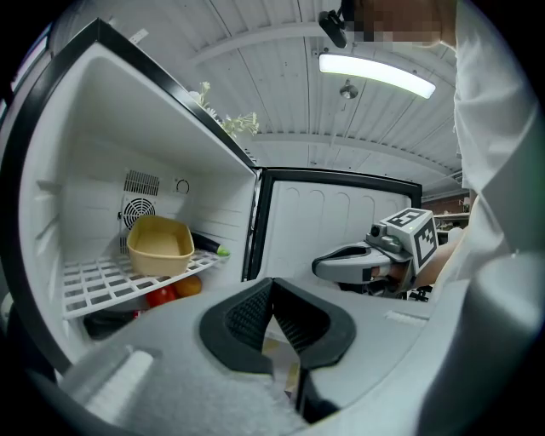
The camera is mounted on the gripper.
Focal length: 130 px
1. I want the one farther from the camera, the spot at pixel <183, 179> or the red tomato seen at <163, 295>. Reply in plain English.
The spot at pixel <183, 179> is the farther one.
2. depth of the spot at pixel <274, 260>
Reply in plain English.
About 32.2 centimetres from the camera.
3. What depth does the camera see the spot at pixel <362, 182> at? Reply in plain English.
Close to 26.2 centimetres.
